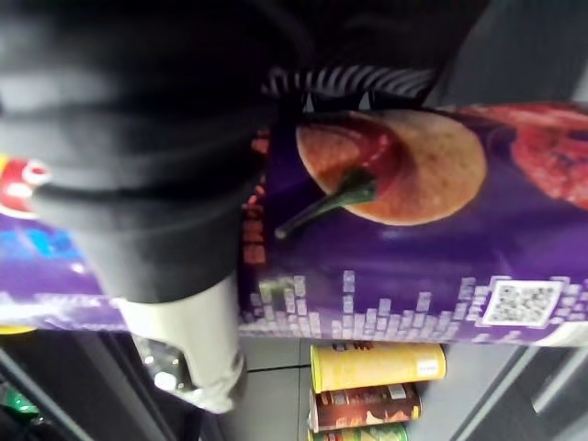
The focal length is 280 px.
how far away is point 208,277 from point 150,324
In cm, please. Round it.
2 centimeters.
how far away is point 434,233 from point 356,224
In cm, please. Round it.
2 centimeters.
how far away is point 175,173 from point 474,268
In cm, please. Round it.
7 centimeters.
Depth of point 150,324 from the viewer, in cm? Round it.
6 centimeters.
